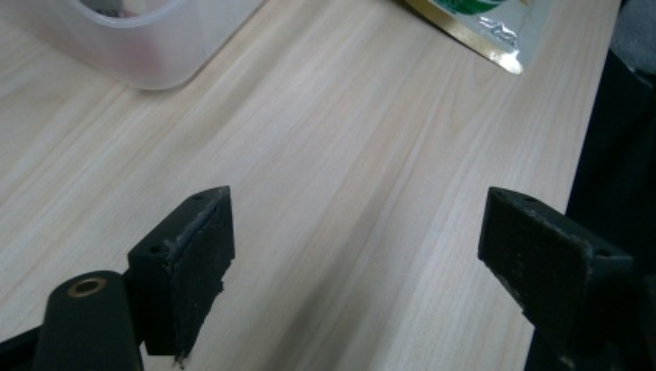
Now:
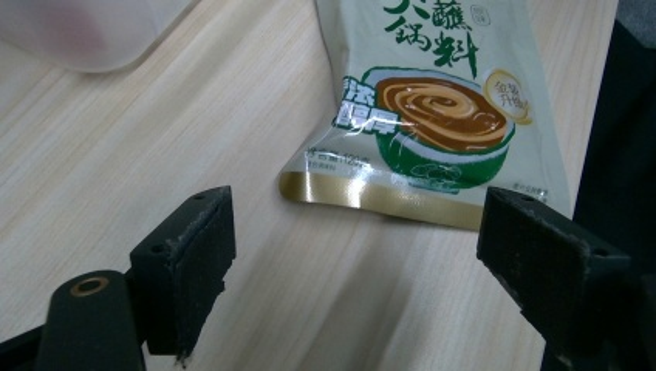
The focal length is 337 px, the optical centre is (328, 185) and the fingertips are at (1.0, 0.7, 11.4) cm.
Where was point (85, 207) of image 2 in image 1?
[142, 205]
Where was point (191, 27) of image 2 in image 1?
[233, 51]
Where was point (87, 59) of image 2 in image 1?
[147, 79]
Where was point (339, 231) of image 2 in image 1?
[356, 235]
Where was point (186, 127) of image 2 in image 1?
[227, 139]
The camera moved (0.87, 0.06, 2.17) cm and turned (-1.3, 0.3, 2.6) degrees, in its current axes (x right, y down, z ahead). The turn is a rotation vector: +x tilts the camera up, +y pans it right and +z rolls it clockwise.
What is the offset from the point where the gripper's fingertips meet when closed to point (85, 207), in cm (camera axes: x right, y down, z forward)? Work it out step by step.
Same point in image 1: (142, 205)
Lens distortion: small
With the camera's turn undone = (142, 205) rotated by (1.3, -0.3, -2.6) degrees = (141, 206)
Shift in x = 141 − 85 = 56 px
Pixels from centre = 141 − 328 = -187 px
Depth = (focal length × move right − pixels from centre × move ahead) / shift = (337 × 0.87 − (-187) × 2.17) / 56 = (293.19 − (-405.79)) / 56 = 698.98 / 56 = 12.5 cm
Right of the camera = (x − centre x) × depth / focal length = (85 − 328) × 12.5 / 337 = -9.0 cm
Down from the camera = (y − centre y) × depth / focal length = (207 − 185) × 12.5 / 337 = 0.8 cm
Offset = (right, down, depth) − fingertips = (-9.0, 0.8, 12.5) − (1.0, 0.7, 11.4) = (-10.0, 0.1, 1.1) cm
Between the fingers? no
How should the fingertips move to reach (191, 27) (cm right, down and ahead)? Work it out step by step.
Same point in image 1: (233, 51)
Lens distortion: small
With the camera's turn undone = (233, 51) rotated by (1.3, -0.3, -2.6) degrees = (224, 46)
Shift in x = 224 − 191 = 33 px
Pixels from centre = 224 − 328 = -104 px
Depth = (focal length × move right − pixels from centre × move ahead) / shift = (337 × 0.87 − (-104) × 2.17) / 33 = (293.19 − (-225.68)) / 33 = 518.87 / 33 = 15.7 cm
Right of the camera = (x − centre x) × depth / focal length = (191 − 328) × 15.7 / 337 = -6.4 cm
Down from the camera = (y − centre y) × depth / focal length = (27 − 185) × 15.7 / 337 = -7.4 cm
Offset = (right, down, depth) − fingertips = (-6.4, -7.4, 15.7) − (1.0, 0.7, 11.4) = (-7.4, -8.1, 4.3) cm
Between the fingers? no
